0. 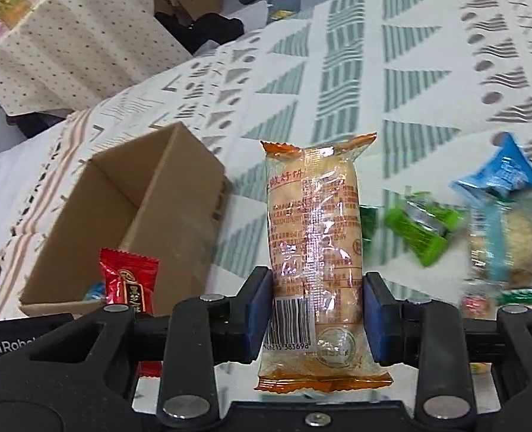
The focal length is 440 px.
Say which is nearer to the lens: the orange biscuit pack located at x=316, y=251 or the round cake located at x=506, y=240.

the orange biscuit pack

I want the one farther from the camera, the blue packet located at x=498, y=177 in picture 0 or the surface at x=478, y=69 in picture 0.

the surface at x=478, y=69 in picture 0

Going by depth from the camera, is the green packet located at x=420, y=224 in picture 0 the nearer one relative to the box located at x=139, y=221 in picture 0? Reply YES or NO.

YES

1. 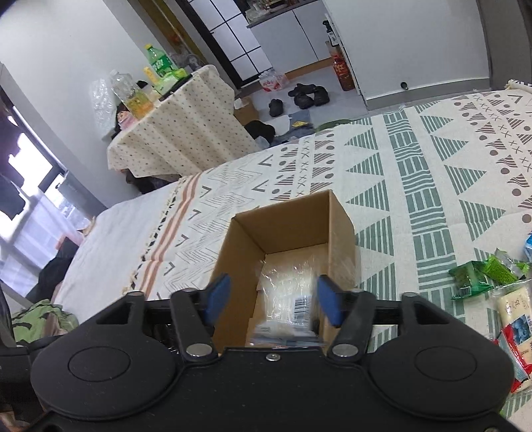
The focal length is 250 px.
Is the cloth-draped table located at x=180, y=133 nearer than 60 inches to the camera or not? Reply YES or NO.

YES

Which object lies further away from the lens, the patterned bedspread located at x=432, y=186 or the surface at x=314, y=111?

the surface at x=314, y=111

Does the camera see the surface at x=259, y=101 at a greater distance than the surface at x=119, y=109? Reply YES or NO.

YES

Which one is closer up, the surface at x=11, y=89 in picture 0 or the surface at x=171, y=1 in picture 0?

the surface at x=11, y=89 in picture 0

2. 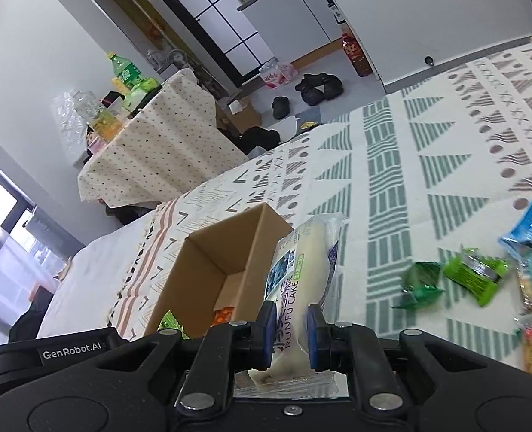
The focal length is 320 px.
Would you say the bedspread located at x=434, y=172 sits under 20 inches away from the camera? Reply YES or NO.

YES

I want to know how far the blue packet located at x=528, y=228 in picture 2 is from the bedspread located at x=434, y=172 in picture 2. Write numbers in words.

seven inches

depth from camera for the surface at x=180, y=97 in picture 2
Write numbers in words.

thirty-eight inches

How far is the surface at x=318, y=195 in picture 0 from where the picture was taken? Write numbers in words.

six inches

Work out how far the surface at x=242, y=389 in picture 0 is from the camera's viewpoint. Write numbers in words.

thirteen inches

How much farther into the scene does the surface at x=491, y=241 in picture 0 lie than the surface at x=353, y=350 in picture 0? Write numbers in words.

five inches

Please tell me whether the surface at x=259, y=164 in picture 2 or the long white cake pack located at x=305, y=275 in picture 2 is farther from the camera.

the surface at x=259, y=164 in picture 2

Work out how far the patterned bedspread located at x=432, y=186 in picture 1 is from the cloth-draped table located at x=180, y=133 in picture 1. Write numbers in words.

thirty-one inches

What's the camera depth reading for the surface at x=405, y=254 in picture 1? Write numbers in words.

eleven inches

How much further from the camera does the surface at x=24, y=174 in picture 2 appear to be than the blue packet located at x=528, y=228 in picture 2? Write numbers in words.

forty-seven inches

